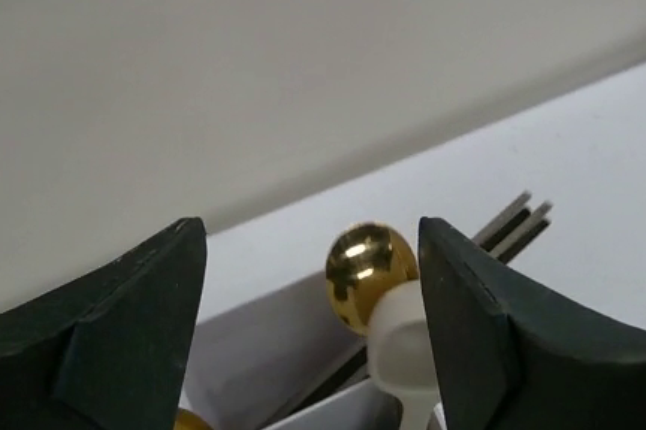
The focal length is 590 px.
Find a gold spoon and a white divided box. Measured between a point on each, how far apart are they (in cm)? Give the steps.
Gold spoon: pixel (371, 262), depth ≈ 22.8 cm
White divided box: pixel (268, 348), depth ≈ 27.7 cm
Gap across the image ≈ 6.7 cm
Depth gap = 27.7 - 22.8 = 4.9 cm
Total distance = sqrt(gap across the image^2 + depth gap^2) = sqrt(6.7^2 + 4.9^2) = 8.3 cm
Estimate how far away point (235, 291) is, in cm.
41.5
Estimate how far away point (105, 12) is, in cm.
31.2
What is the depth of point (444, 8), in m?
0.42
